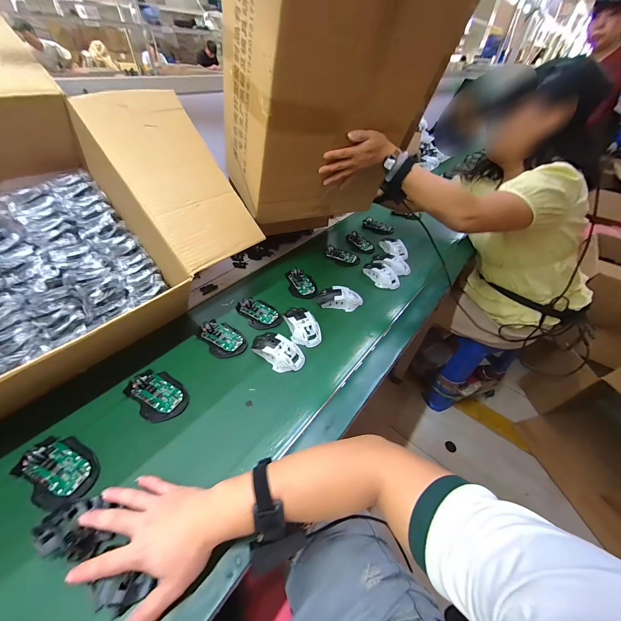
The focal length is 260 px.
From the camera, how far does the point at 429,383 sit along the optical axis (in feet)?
4.049

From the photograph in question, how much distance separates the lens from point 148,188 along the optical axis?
0.464 metres

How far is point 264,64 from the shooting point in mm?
388

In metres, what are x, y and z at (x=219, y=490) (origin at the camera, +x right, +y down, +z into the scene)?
(-0.115, 0.226, 0.327)

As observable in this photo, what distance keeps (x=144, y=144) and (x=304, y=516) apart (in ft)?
2.076

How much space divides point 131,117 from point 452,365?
133.0 centimetres

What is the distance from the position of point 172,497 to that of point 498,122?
45.92 inches

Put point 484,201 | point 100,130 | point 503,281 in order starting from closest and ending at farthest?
1. point 100,130
2. point 484,201
3. point 503,281

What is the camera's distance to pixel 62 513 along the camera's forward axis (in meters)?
0.349

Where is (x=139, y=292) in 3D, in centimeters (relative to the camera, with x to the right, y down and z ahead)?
(-36.3, -3.9, 55.4)

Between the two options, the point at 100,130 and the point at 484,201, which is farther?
the point at 484,201

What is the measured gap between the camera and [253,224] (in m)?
0.557

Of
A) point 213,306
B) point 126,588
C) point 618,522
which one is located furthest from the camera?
point 618,522

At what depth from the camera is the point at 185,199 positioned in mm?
494

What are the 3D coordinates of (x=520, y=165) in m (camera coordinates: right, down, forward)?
(0.569, -0.393, 0.706)

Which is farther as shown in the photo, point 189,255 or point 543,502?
point 543,502

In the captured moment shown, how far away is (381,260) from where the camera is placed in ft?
2.473

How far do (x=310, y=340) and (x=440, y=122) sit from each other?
2085 millimetres

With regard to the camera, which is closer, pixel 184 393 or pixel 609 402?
pixel 184 393

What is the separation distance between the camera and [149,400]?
0.458m

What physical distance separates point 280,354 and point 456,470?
39.69 inches

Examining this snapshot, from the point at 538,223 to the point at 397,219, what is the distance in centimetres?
51.4

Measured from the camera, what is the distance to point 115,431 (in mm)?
428
